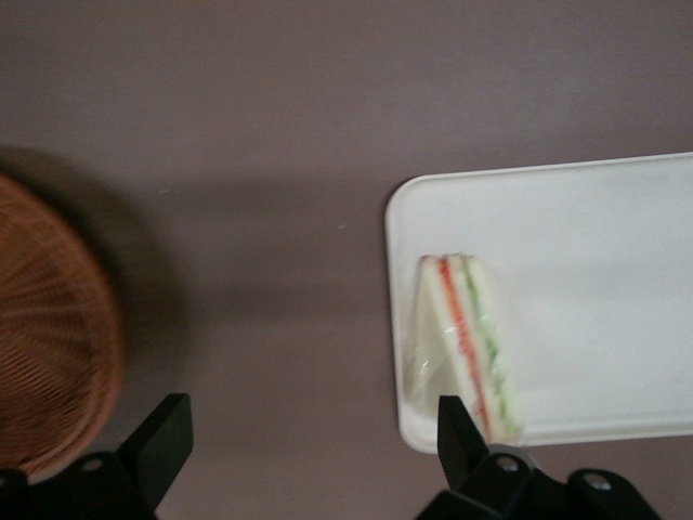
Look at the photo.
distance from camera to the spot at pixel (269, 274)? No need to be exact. About 37 cm
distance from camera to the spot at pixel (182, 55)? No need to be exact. About 32 cm
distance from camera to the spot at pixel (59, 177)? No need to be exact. About 35 cm
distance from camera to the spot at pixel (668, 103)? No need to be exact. About 33 cm
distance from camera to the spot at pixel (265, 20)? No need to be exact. About 31 cm
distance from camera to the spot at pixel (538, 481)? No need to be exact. About 10 cm
